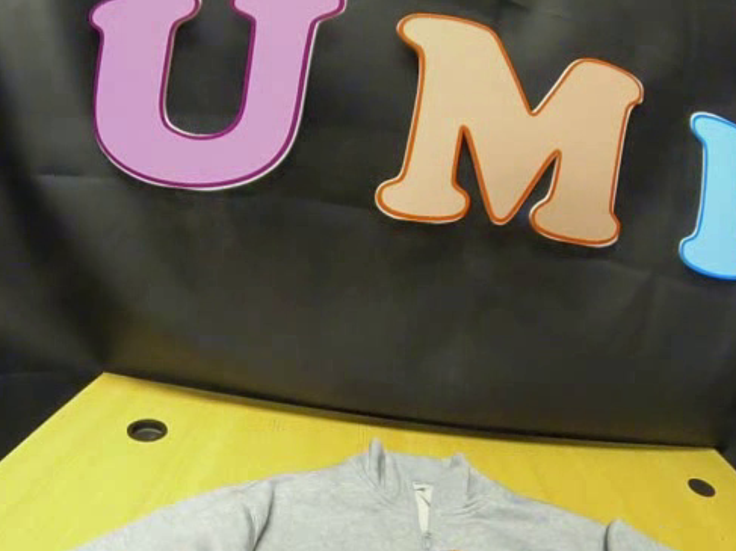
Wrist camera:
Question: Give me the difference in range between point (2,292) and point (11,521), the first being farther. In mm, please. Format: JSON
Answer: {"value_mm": 230}

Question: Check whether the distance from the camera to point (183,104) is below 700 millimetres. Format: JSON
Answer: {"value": true}

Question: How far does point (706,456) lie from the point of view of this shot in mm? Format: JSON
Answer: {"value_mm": 639}

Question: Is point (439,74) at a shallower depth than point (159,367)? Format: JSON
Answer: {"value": true}

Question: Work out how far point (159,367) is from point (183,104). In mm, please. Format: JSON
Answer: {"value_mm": 396}

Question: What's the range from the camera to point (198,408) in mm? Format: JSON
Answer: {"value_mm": 584}

